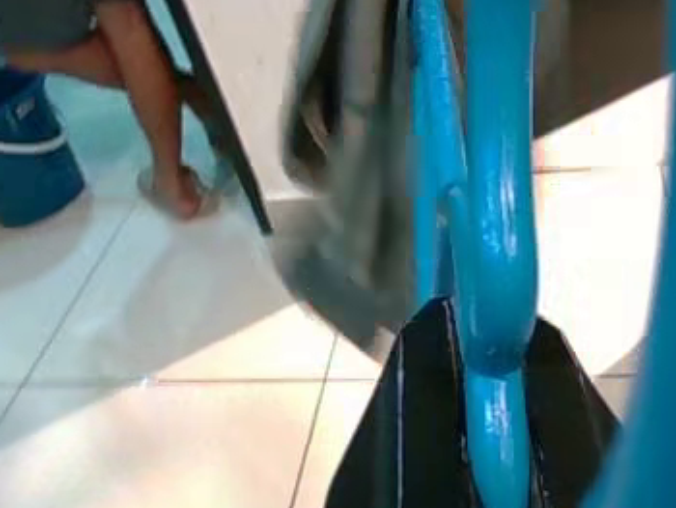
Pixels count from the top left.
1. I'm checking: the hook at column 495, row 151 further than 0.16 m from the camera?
no
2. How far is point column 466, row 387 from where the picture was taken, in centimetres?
7.8 cm
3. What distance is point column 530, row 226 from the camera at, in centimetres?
7.7 cm
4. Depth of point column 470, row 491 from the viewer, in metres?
0.071 m
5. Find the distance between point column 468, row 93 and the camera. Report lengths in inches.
3.3 in
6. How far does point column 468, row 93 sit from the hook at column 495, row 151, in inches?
0.3 in
